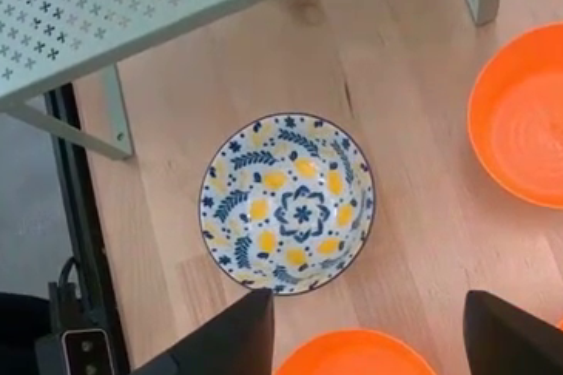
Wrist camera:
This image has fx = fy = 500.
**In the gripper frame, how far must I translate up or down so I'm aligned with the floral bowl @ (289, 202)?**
down 54 mm

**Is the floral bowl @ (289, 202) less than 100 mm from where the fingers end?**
no

